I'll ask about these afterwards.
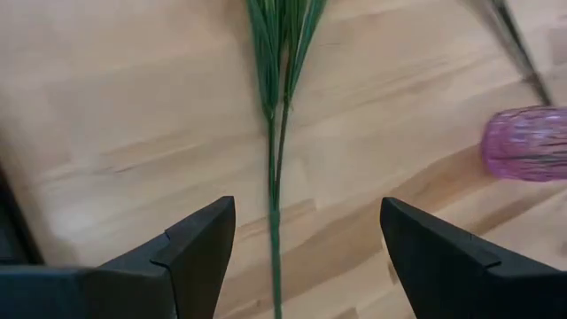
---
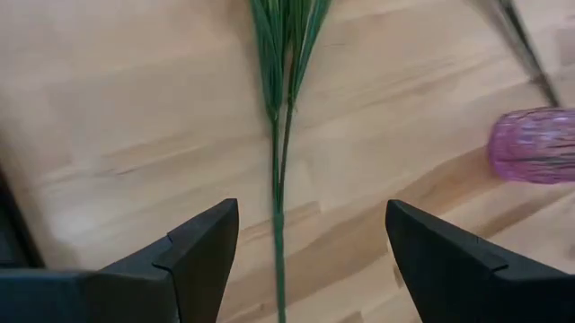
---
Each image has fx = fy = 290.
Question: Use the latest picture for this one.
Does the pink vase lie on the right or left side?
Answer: Right.

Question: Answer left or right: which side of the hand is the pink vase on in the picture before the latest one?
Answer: Right.

